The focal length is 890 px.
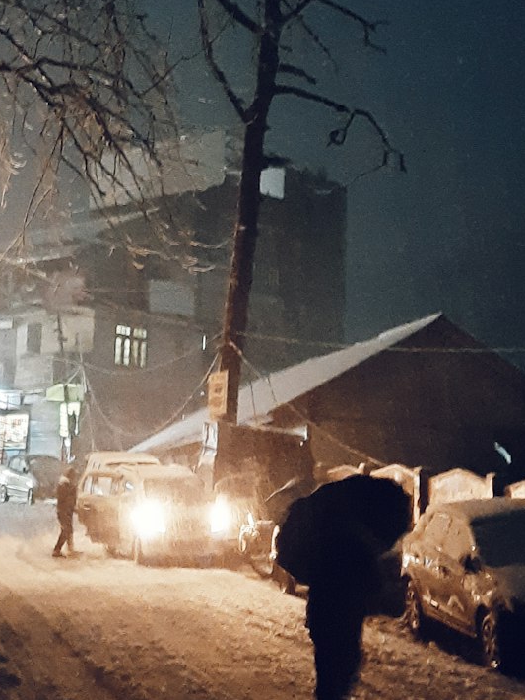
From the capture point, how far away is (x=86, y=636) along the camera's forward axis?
34.6ft

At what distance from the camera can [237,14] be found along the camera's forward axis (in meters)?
9.60

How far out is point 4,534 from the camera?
23039 millimetres

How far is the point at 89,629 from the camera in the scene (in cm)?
1092

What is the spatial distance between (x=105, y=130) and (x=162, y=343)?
41008mm

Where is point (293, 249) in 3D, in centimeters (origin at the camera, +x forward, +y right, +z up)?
(5618, 192, 640)

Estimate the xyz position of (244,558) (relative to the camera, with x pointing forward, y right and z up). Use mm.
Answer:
(18103, -371, -4042)

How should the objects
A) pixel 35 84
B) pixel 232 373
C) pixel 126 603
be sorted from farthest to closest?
pixel 232 373 → pixel 126 603 → pixel 35 84

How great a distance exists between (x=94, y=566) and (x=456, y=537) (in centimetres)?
845

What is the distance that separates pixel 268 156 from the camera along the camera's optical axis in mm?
22468

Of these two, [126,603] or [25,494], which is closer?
[126,603]

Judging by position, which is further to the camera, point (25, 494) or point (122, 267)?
point (122, 267)

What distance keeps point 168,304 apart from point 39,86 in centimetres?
4306

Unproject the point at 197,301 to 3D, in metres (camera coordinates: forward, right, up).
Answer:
(50.84, -3.76, 2.85)

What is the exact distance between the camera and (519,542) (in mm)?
10972

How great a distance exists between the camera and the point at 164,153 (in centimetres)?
864

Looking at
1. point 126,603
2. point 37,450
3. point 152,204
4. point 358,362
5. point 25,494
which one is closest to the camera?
point 152,204

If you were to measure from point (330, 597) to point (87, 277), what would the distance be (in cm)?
4037

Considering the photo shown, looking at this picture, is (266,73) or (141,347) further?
(141,347)

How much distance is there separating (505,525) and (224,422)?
10.2 m

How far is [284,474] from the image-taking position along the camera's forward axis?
20.4 metres

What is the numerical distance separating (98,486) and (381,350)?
40.1ft

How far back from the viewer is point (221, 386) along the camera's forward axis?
20871mm
